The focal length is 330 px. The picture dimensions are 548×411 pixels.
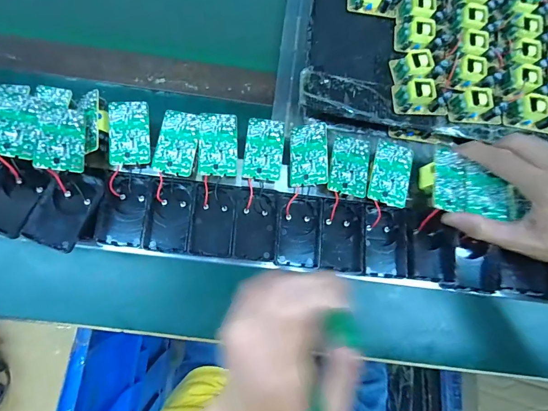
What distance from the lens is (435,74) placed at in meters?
0.400

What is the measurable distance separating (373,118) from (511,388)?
52.2 cm

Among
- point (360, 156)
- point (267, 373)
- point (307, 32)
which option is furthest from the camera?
point (307, 32)

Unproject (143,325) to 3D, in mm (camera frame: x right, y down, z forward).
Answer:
(-149, 135, 364)

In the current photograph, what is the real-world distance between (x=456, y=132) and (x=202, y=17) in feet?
1.275

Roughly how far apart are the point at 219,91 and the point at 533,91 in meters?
0.381

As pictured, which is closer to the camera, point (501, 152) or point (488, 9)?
point (501, 152)

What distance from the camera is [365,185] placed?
0.326 meters

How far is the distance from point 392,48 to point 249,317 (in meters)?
0.369

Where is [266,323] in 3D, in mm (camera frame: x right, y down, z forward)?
(-7, 81, 228)

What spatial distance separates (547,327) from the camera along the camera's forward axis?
44.1 cm

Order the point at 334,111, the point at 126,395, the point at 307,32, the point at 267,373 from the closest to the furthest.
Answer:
the point at 267,373, the point at 334,111, the point at 307,32, the point at 126,395

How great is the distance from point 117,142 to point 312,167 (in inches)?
7.42

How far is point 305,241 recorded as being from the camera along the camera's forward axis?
34.6 centimetres

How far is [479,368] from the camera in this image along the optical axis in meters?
0.416

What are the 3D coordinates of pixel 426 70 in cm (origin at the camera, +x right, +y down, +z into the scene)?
(17.5, -15.8, 39.6)

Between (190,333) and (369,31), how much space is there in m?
0.425

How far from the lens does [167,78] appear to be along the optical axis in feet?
1.367

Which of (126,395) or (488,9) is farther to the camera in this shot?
(126,395)

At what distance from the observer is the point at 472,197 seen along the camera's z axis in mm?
332

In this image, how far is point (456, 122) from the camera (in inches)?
16.00

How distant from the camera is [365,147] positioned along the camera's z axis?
0.341 m

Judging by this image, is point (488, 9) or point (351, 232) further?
point (488, 9)
